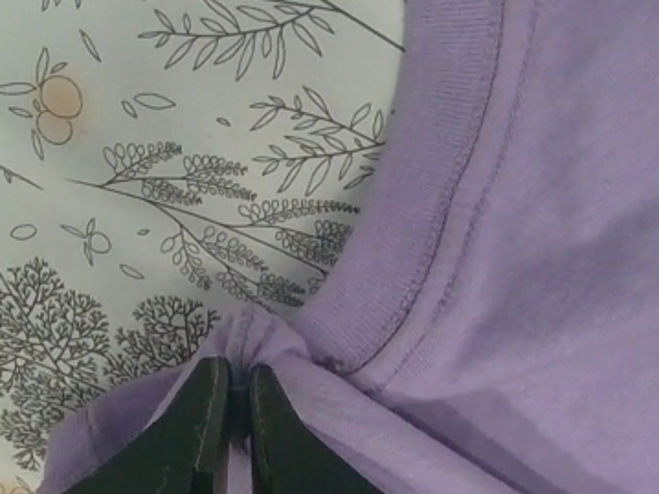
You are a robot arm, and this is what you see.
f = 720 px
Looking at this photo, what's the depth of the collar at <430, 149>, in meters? 0.16 meters
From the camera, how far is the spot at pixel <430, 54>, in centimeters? 15 centimeters
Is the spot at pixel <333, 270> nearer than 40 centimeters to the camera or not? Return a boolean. true
